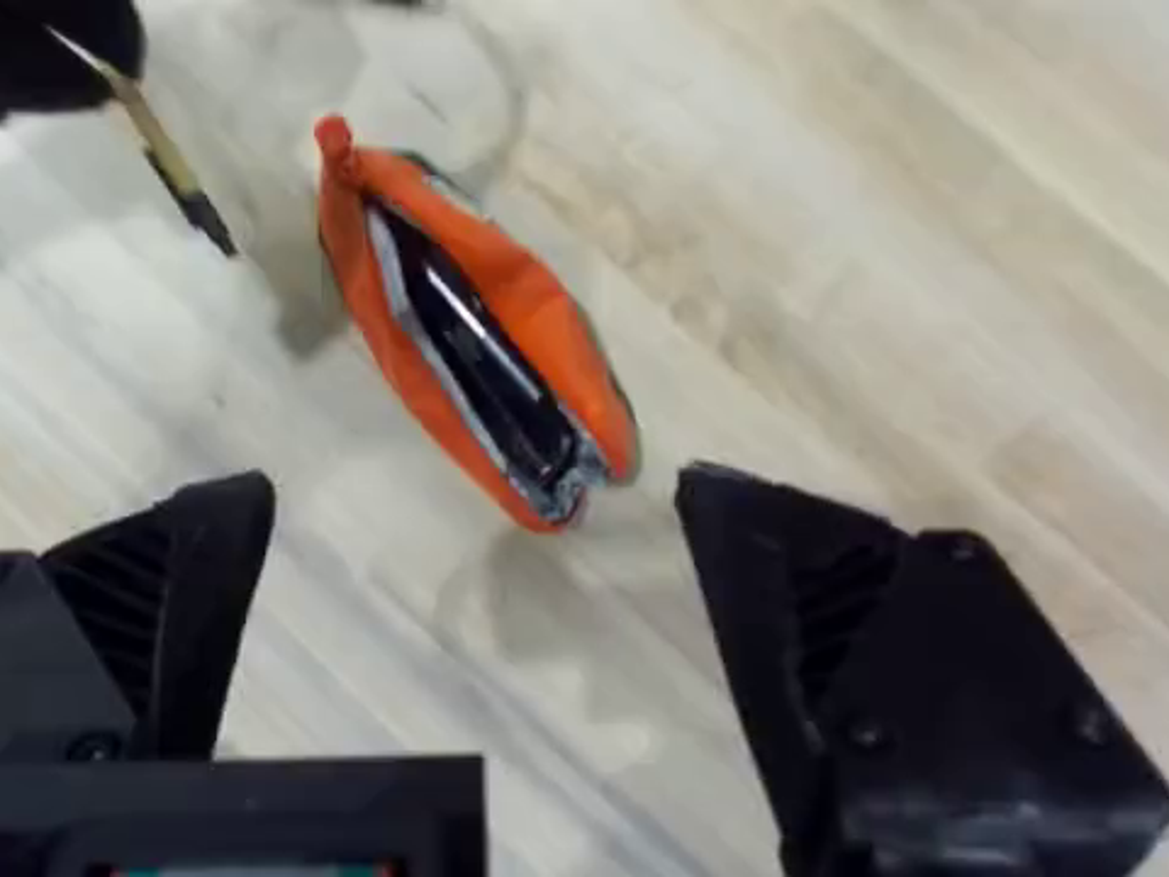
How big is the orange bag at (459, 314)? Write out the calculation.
Physical size ≈ 23.0 cm
Endpoints: (317, 137), (594, 483)
Apparent size = √((594 − 317)² + (483 − 137)²) = 443 px
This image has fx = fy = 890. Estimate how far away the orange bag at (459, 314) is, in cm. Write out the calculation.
Distance from the camera = focal length × physical size ÷ apparent size = 890 × 23.0 ÷ 443 = 46.2 cm
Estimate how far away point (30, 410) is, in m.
0.547
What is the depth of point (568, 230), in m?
0.508
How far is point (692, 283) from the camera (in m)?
0.499
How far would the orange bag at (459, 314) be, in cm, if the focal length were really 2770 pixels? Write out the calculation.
Distance from the camera = focal length × physical size ÷ apparent size = 2770 × 23.0 ÷ 443 = 143.8 cm
